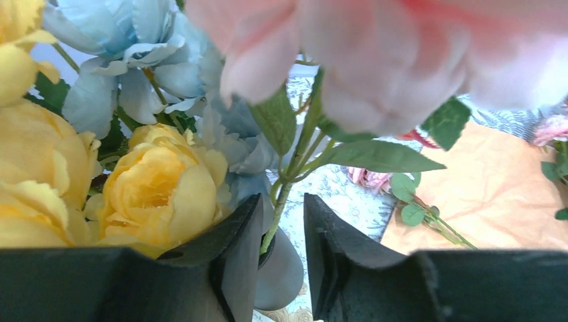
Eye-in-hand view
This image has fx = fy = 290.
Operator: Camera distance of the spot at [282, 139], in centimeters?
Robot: About 11.1 centimeters.
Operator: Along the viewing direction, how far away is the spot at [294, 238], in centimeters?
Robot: About 45.7 centimeters.
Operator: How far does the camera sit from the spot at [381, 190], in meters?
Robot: About 0.470 meters.
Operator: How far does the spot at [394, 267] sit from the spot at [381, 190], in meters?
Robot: About 0.462 meters.
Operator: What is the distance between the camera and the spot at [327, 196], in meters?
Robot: About 0.487 meters.
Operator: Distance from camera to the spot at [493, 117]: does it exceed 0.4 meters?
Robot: Yes.
